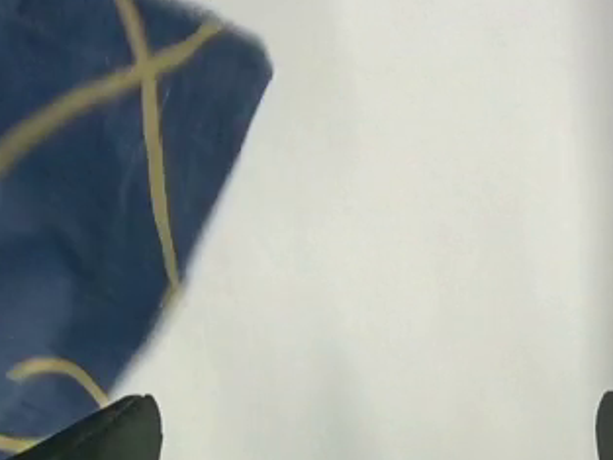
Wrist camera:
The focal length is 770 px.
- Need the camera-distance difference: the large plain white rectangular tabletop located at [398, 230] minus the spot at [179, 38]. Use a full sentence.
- Depth-wise, the large plain white rectangular tabletop located at [398, 230] exceeds the spot at [179, 38] by 9.0 cm.
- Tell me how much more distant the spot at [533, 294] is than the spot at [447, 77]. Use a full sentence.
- The depth of the spot at [533, 294] exceeds that of the spot at [447, 77] by 8.8 cm.
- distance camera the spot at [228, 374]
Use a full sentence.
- Looking through the camera, the spot at [228, 374] is about 26.5 cm away.
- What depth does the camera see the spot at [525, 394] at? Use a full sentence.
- The range from the camera to the spot at [525, 394] is 43.5 cm.
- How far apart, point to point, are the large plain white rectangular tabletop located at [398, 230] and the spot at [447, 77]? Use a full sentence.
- distance from the large plain white rectangular tabletop located at [398, 230] to the spot at [447, 77] is roughly 7.1 cm
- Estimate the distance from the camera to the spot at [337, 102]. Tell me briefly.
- The depth at the spot at [337, 102] is 28.8 cm.
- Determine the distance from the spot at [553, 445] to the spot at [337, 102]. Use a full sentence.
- In the real scene, the spot at [553, 445] and the spot at [337, 102] are separated by 30.2 cm, point to point.
